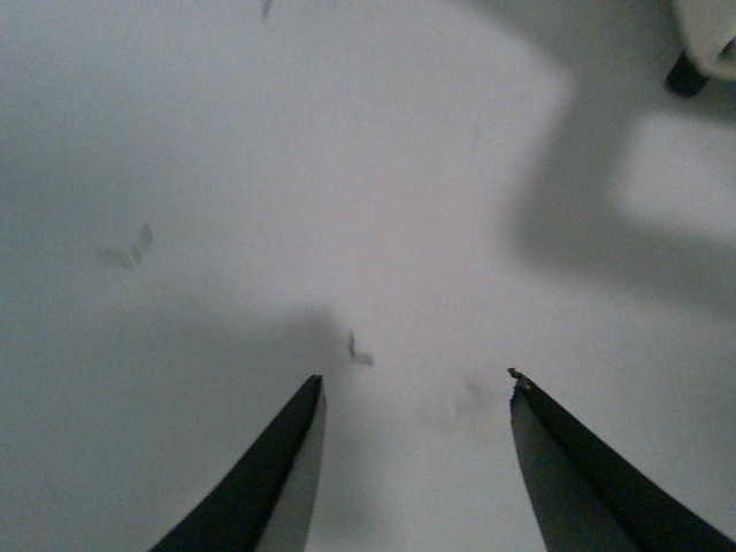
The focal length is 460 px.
> How much extra depth does the point at (162, 273) have over the point at (543, 437)?
A. 8.2 centimeters
B. 21.3 centimeters
C. 5.1 centimeters
D. 13.3 centimeters
A. 8.2 centimeters
> Check: the point at (280, 22) nearer than 50 centimeters to camera?
A. Yes
B. No
A. Yes
> Which is nearer to us in this shot, the point at (368, 117) or the point at (155, 207)?
A. the point at (368, 117)
B. the point at (155, 207)
B. the point at (155, 207)
> What's the range from the camera to the point at (677, 512)?
A. 17.7 centimeters
B. 4.0 centimeters
C. 10.8 centimeters
D. 6.5 centimeters
D. 6.5 centimeters
